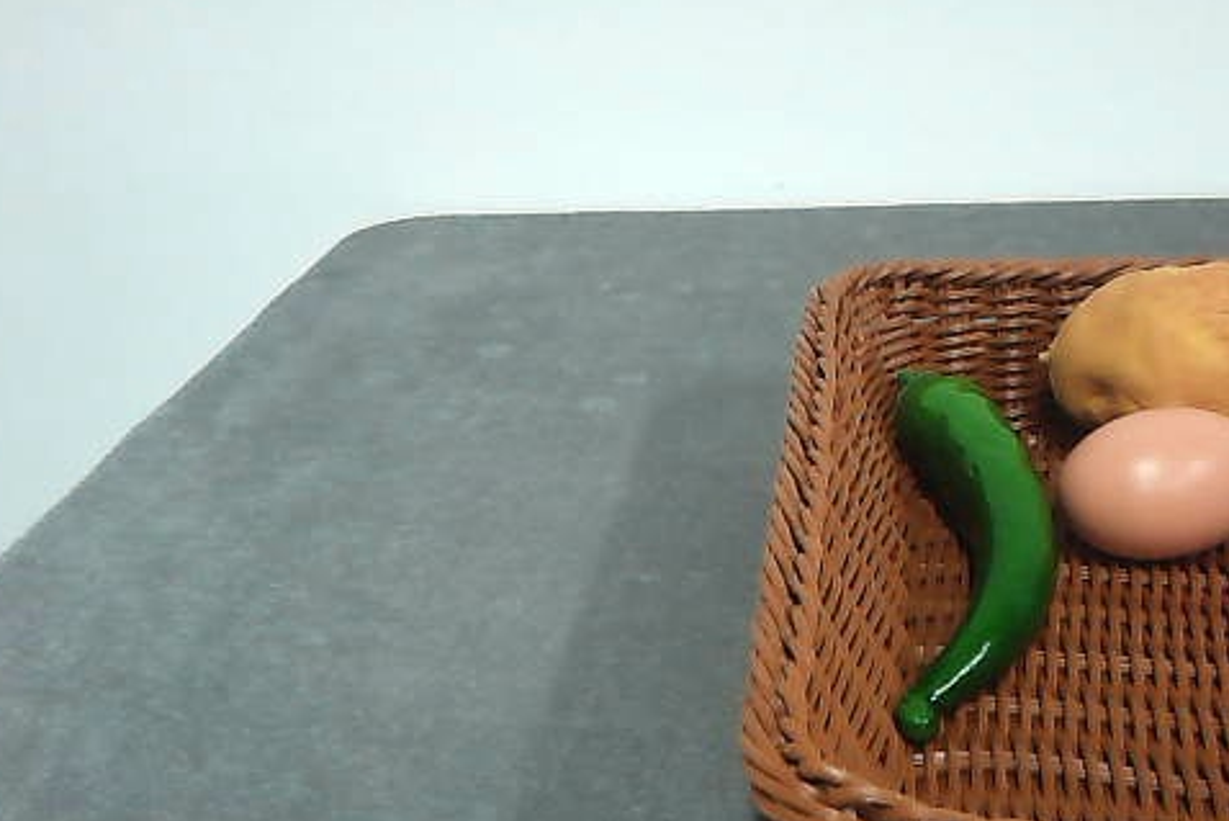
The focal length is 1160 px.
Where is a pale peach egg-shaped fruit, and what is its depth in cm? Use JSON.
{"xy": [1160, 477], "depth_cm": 32.7}
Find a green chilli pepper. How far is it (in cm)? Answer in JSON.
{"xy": [986, 536], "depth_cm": 32.8}
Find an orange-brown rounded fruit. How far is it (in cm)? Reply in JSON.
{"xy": [1214, 351], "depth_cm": 35.1}
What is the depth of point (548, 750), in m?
0.312
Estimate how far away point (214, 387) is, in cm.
53.8
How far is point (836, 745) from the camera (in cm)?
25.0
